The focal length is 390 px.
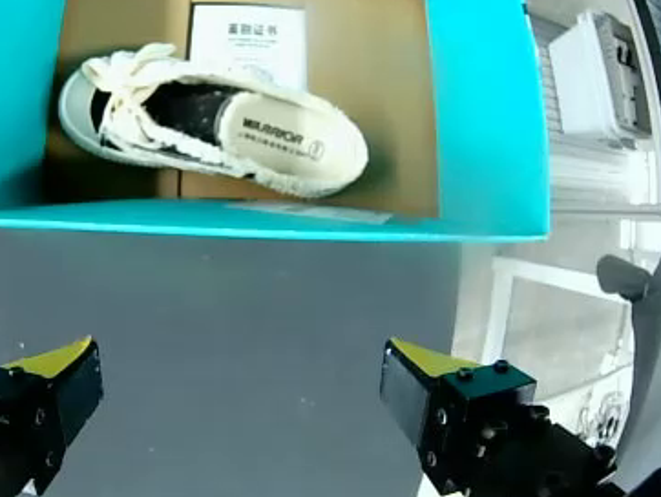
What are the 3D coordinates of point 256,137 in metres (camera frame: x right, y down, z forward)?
(-0.058, -0.089, 0.298)

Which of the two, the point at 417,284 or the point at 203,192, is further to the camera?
the point at 417,284

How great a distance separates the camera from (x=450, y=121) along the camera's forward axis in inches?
13.61

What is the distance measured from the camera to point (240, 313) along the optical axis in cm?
34.6

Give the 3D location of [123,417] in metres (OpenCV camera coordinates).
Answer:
(-0.202, 0.182, 0.330)

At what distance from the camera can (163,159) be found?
0.838 feet

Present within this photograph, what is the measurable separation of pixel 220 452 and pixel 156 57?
1.244 feet

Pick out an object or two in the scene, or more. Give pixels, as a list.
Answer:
- cream lace-up sneaker [207, 128]

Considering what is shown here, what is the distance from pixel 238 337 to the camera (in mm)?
348

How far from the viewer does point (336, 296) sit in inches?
14.35

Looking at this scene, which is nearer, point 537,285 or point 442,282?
point 442,282

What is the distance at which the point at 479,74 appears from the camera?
29.1 cm

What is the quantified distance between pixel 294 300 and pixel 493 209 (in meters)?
0.193

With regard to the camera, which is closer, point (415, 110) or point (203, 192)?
point (203, 192)

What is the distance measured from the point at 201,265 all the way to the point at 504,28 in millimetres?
329

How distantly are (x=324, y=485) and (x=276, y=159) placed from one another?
361 mm

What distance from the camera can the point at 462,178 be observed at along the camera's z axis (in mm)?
334

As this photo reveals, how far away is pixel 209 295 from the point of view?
1.107 feet
